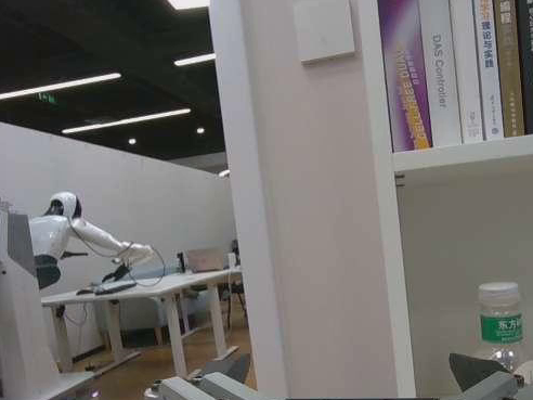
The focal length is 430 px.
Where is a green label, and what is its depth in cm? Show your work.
Pixel: (496, 328)
Edges: (481, 328), (522, 328)
Apparent span = 522 - 481 = 41 px
Physical span ~ 4.0 cm
Depth = focal length * physical span / apparent span = 430 * 4.0 / 41 = 42.0 cm
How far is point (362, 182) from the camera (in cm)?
66.2
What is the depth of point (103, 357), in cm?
400.5
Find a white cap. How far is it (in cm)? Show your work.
Pixel: (498, 293)
Edges: (479, 293), (519, 293)
Apparent span = 519 - 479 = 40 px
Physical span ~ 3.9 cm
Depth = focal length * physical span / apparent span = 430 * 3.9 / 40 = 41.9 cm
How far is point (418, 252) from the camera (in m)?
0.647
